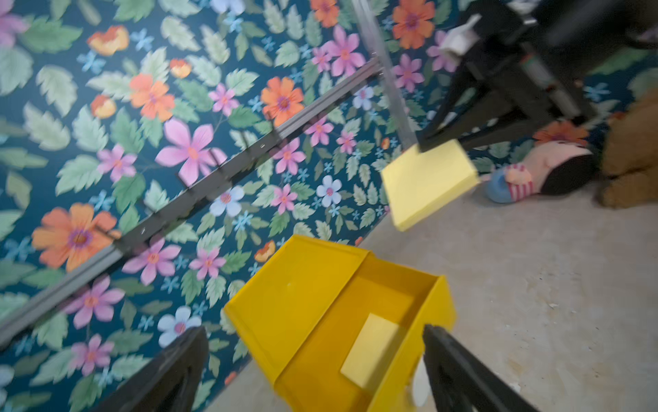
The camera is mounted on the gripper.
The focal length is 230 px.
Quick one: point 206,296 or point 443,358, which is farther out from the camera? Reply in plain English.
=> Point 206,296 is farther.
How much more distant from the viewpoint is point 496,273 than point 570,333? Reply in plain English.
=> About 0.117 m.
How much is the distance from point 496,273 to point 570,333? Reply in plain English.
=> Roughly 0.127 m in a straight line.
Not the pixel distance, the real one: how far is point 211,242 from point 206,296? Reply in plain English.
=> approx 0.122 m
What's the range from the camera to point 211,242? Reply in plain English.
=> About 0.547 m from the camera.
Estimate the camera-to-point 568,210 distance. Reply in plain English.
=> Approximately 0.461 m.
